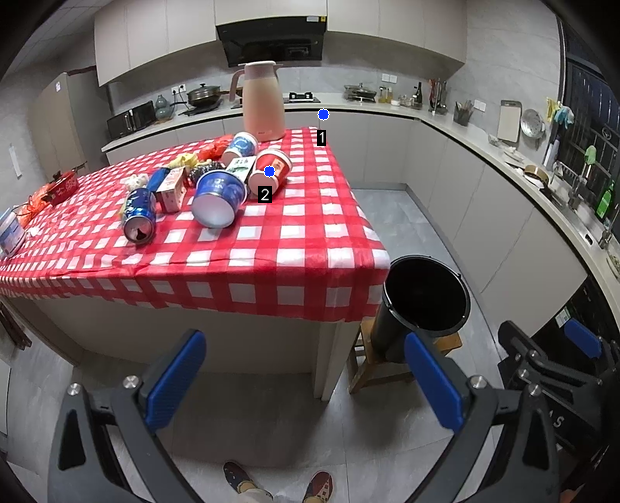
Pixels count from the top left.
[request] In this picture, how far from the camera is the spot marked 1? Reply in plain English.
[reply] The camera sees the spot marked 1 at a depth of 62.7in.
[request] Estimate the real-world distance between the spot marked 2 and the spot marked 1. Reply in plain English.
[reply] Between the spot marked 2 and the spot marked 1, the distance is 62.8in.
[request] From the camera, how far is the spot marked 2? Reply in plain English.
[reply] The spot marked 2 sits 15.1in from the camera.
